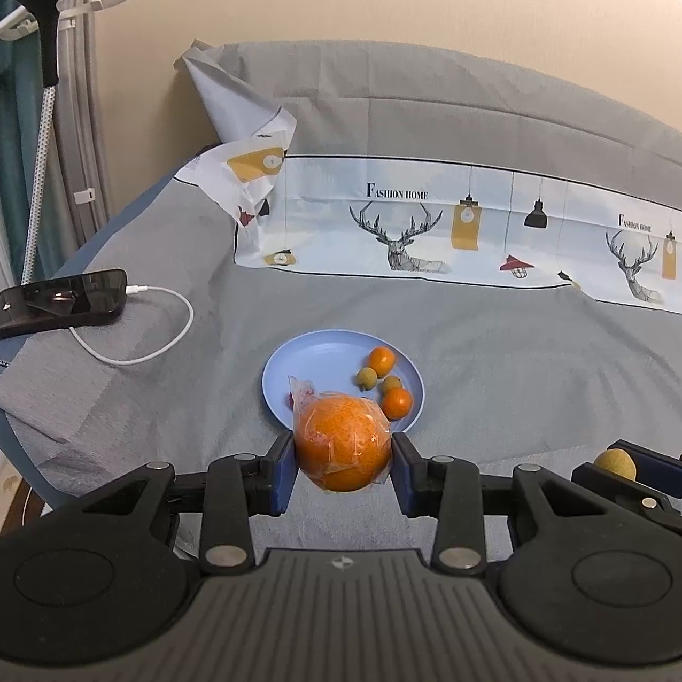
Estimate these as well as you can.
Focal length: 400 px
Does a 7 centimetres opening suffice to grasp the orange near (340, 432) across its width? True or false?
true

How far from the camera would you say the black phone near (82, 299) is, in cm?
31.8 centimetres

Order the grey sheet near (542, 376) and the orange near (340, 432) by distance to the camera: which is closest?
the orange

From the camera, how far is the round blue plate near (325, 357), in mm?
532 millimetres

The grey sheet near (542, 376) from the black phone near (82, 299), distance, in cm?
59.9 centimetres

